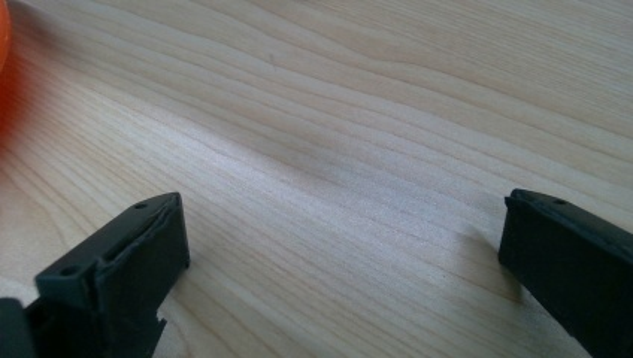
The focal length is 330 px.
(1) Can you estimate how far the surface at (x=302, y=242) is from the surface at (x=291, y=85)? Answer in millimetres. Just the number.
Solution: 62
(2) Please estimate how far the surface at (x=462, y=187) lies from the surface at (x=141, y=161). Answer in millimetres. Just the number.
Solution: 110
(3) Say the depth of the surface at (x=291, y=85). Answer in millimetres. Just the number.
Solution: 127
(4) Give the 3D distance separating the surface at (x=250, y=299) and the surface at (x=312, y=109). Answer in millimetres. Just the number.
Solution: 69
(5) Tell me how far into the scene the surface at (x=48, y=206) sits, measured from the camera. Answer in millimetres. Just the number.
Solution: 106
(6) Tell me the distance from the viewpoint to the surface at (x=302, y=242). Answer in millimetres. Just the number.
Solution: 100
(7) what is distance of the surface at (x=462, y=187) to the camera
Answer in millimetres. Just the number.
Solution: 108
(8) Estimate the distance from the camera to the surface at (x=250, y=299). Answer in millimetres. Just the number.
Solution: 93
